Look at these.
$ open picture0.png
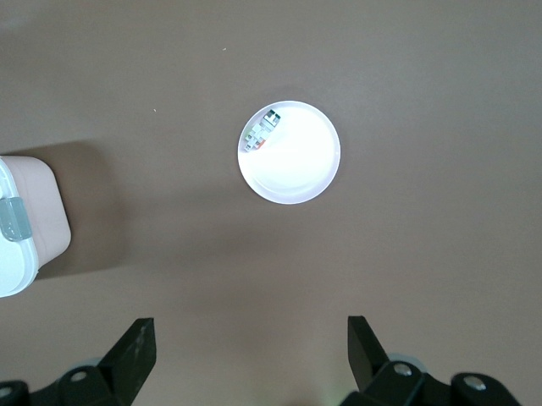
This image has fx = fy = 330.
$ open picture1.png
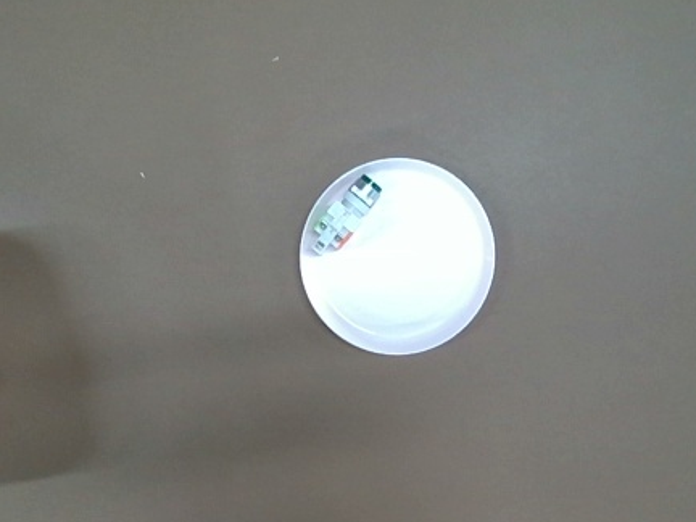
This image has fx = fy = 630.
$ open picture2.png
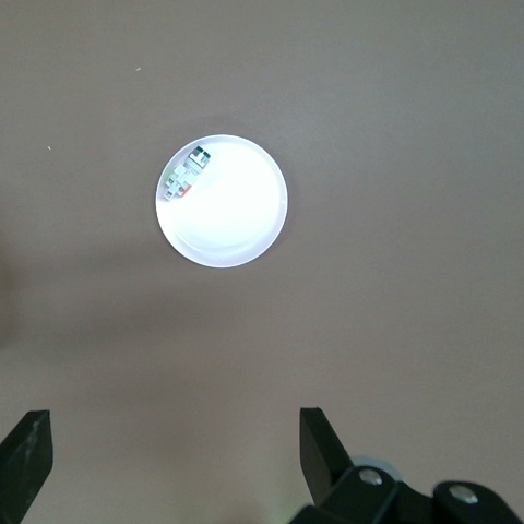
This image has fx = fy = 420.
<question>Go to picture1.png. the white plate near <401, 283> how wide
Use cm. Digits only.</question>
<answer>18.5</answer>
